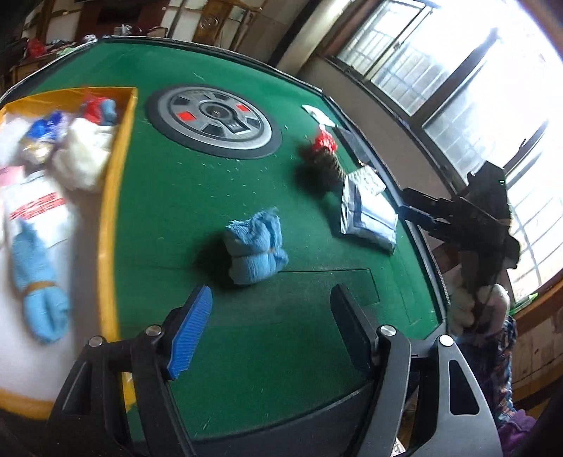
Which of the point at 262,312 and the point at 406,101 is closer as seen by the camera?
the point at 262,312

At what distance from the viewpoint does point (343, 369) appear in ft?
0.554

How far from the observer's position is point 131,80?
24.7 cm

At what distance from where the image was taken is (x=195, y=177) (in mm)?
208

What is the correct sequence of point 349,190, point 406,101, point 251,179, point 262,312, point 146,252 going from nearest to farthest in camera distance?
point 146,252 < point 262,312 < point 251,179 < point 349,190 < point 406,101

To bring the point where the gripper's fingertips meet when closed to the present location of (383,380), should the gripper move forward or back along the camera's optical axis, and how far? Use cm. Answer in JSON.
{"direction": "back", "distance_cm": 8.2}

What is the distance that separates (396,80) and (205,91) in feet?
5.289

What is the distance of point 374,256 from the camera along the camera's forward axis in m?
0.288

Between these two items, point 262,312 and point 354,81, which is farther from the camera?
point 354,81

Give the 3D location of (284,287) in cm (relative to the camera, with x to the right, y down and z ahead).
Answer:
(1.2, 5.0, 19.0)

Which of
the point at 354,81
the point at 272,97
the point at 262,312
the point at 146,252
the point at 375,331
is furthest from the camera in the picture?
the point at 354,81

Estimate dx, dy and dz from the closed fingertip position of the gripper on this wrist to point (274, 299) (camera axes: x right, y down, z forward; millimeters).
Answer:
(3, 23, 49)

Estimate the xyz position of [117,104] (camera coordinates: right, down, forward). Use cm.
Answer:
(-18.1, -15.1, 17.5)

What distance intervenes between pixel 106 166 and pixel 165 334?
0.451 feet

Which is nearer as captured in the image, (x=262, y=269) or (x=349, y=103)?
(x=262, y=269)

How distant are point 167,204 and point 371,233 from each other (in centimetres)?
25.3

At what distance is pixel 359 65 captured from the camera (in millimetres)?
1411

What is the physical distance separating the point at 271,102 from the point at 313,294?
0.402m

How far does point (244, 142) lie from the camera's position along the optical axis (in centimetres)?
27.9

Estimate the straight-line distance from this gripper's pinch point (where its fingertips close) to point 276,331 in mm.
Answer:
57

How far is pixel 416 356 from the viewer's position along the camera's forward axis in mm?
60

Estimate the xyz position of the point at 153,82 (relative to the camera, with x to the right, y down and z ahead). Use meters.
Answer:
(-0.201, -0.256, 0.268)

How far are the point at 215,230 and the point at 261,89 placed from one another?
1.388 feet

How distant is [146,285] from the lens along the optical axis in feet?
0.440

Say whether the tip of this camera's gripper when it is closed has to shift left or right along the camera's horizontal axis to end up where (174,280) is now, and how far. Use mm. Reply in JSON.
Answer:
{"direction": "left", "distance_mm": 71}

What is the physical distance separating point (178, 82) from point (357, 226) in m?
0.387

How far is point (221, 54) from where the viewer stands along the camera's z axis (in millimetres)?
482
